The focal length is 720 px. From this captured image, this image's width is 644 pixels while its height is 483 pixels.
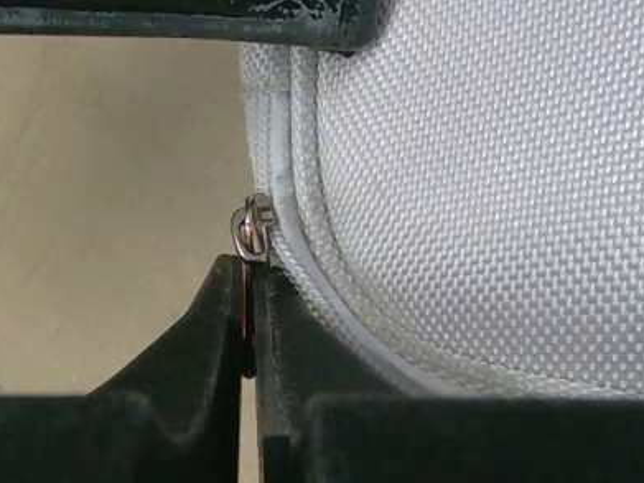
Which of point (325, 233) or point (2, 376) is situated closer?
point (325, 233)

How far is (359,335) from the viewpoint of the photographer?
4.96 inches

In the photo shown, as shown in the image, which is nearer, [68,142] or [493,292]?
[493,292]

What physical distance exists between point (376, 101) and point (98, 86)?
0.167 meters

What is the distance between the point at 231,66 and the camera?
23.2cm

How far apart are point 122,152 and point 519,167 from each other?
0.595 ft

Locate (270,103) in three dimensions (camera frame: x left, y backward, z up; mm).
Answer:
(10, -134, 26)

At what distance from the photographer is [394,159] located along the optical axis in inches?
5.05

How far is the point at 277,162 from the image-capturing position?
0.437 ft

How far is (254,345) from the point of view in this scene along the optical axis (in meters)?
0.101

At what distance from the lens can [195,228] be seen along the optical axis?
25.0 cm

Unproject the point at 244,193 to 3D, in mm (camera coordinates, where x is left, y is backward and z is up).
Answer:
(26, -237, 16)

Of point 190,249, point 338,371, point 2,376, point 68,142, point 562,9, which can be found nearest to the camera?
point 338,371

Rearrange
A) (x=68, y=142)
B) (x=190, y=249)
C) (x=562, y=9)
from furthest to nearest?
1. (x=68, y=142)
2. (x=190, y=249)
3. (x=562, y=9)

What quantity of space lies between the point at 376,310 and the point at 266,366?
0.138 feet

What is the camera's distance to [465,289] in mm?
122

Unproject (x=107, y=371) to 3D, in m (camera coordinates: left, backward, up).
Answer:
(0.086, -0.285, -0.052)

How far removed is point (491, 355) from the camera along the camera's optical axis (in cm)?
12.1

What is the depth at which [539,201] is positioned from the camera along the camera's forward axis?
0.115 metres

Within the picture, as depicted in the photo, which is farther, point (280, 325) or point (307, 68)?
point (307, 68)

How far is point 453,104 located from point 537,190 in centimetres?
2.1

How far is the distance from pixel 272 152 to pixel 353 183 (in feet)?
0.053

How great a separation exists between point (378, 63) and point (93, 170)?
0.172 m
